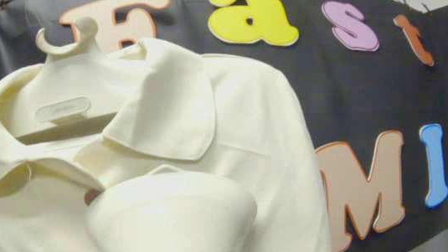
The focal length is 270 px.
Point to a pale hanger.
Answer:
(65, 71)

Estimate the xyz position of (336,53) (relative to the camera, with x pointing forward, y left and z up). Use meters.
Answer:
(0.676, -0.312, 0.243)

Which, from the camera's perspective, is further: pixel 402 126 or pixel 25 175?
pixel 402 126

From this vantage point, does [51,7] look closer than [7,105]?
No

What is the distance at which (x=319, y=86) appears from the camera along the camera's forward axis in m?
0.64

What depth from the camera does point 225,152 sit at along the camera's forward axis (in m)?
0.18

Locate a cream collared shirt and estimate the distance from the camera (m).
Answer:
(11, 247), 0.135 m

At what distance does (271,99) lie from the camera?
21.7 cm

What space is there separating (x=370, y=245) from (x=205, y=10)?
806 millimetres

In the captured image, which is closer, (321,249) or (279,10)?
(321,249)

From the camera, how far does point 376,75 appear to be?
0.69 metres

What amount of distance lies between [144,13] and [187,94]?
0.52 meters

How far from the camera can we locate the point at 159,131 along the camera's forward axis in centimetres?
17.6

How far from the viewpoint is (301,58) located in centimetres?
64.7

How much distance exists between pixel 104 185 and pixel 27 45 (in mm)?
635

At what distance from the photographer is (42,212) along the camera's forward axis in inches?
6.06

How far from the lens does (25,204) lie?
154 mm

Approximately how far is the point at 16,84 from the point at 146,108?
5.96 inches

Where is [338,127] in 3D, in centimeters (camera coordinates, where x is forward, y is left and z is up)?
(62.0, -28.0, 0.9)

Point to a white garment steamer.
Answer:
(173, 247)
